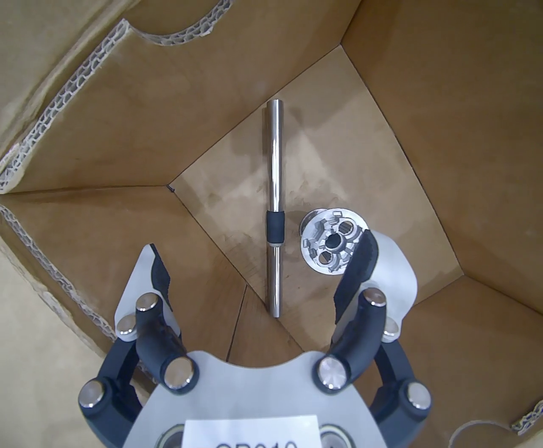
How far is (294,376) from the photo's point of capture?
0.209 feet

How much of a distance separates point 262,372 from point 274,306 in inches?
8.98

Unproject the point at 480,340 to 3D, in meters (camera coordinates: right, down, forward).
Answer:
(0.233, 0.118, 0.204)

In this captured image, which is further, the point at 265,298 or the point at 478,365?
the point at 265,298

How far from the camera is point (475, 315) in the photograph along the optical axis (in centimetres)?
23.0

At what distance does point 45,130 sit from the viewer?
92mm

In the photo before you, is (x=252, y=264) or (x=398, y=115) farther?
(x=252, y=264)

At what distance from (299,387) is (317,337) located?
28.2 cm

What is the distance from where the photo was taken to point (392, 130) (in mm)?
241

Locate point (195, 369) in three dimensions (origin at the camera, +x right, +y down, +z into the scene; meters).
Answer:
(-0.021, 0.043, 0.063)

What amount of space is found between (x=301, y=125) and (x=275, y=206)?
10.4cm

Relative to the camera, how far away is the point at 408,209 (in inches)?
10.44

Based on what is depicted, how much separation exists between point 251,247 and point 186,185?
0.395 feet

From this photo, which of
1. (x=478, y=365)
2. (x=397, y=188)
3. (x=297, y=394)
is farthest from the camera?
(x=397, y=188)

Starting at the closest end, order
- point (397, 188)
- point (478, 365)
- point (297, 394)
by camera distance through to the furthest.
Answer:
1. point (297, 394)
2. point (478, 365)
3. point (397, 188)

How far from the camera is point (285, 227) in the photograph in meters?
0.274

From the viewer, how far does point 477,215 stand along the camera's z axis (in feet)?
0.664

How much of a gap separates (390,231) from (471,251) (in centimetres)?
9.8

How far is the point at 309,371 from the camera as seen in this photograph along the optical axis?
0.065m

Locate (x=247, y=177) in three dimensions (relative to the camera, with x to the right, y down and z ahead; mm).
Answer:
(-24, -65, 262)

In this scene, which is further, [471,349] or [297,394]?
[471,349]

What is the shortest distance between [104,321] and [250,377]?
3.87 inches

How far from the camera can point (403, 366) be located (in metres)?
0.076
